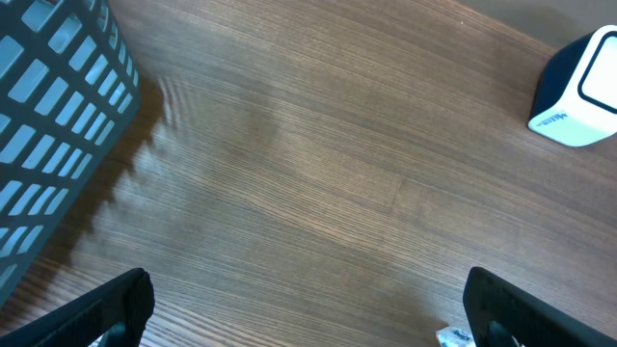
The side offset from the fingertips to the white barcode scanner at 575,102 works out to 0.319 m to the right.
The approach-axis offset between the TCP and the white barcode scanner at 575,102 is 0.301 m.
